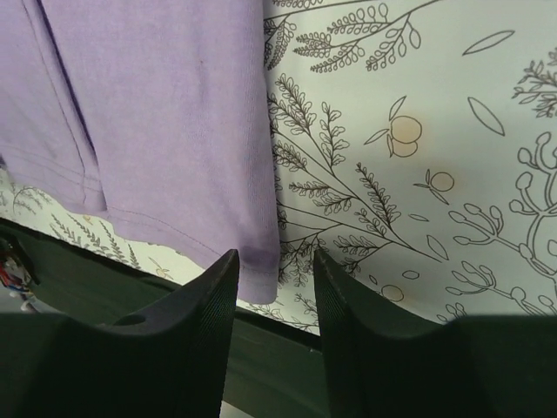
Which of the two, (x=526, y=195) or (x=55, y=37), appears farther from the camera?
(x=55, y=37)

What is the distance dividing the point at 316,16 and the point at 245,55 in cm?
2.5

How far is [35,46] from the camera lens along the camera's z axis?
0.173m

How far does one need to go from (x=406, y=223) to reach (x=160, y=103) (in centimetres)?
11.0

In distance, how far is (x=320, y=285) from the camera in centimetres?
12.5

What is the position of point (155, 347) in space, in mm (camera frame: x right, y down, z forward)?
(-19, 20, 51)

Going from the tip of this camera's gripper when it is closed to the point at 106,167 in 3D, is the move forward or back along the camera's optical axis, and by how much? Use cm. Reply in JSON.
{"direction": "forward", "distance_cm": 3.7}

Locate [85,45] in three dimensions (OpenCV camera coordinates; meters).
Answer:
(-0.087, -0.075, 0.151)

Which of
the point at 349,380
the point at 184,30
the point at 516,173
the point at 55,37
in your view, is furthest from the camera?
the point at 55,37

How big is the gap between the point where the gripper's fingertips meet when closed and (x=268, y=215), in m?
0.020

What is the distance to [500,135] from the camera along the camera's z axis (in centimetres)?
9.3

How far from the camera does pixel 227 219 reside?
153 mm

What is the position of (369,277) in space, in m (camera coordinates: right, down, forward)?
(0.038, 0.027, 0.143)

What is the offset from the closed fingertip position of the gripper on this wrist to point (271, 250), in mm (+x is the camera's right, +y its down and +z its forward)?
(-2, -3, 1)

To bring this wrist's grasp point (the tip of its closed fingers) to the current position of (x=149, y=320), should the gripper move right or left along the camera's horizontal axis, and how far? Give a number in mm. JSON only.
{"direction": "left", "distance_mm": 27}

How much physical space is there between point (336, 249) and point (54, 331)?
11.9cm

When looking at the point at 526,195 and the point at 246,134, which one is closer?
the point at 526,195

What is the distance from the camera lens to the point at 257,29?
107 mm

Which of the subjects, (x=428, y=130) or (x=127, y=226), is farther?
(x=127, y=226)

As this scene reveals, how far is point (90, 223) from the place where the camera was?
0.252 meters

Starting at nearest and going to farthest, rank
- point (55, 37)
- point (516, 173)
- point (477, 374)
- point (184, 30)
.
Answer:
point (477, 374)
point (516, 173)
point (184, 30)
point (55, 37)

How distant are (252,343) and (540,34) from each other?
0.672ft

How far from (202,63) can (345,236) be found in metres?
0.085

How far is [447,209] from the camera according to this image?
0.364ft

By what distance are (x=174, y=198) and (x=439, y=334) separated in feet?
0.493

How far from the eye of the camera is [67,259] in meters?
0.322

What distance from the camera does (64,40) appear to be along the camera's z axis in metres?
0.157
